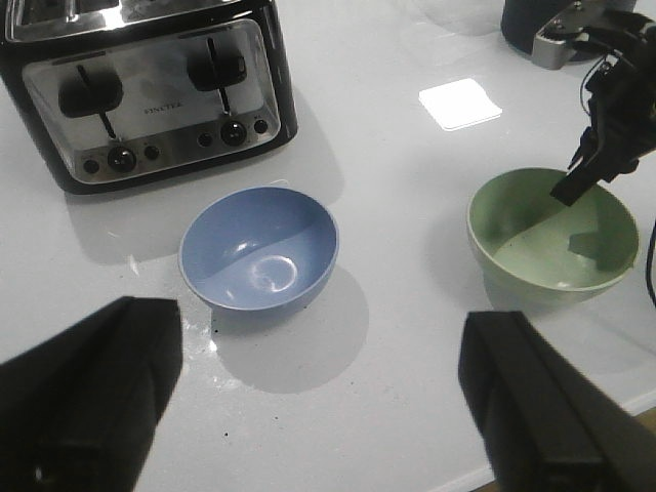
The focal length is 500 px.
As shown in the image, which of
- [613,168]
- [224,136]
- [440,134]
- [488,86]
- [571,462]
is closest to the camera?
[571,462]

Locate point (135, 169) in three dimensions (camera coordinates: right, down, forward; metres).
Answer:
(-0.200, -0.055, 0.523)

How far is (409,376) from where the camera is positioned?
39.5cm

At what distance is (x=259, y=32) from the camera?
0.473 metres

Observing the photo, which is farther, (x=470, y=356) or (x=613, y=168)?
(x=613, y=168)

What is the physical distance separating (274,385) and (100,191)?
0.951 feet

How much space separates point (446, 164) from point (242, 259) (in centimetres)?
24.6

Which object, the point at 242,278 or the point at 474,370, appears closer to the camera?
the point at 474,370

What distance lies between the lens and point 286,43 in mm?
742

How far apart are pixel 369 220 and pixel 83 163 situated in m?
0.293

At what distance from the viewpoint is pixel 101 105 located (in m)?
0.458

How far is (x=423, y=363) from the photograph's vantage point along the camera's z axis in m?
0.401

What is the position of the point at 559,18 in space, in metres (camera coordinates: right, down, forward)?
(0.174, -0.155, 0.384)

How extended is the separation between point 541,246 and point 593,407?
0.417 metres

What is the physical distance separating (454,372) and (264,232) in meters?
0.211

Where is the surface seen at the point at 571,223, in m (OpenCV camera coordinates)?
(0.218, 0.001, 0.455)

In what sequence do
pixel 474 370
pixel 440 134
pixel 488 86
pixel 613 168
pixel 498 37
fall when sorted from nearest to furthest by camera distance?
pixel 474 370 → pixel 613 168 → pixel 440 134 → pixel 488 86 → pixel 498 37

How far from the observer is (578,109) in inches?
23.65

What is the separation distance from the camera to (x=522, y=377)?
3.45 inches

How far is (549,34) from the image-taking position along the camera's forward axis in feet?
1.250

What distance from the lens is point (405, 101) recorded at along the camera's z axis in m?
0.633

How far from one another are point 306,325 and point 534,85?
43.3cm

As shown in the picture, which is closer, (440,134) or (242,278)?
(242,278)
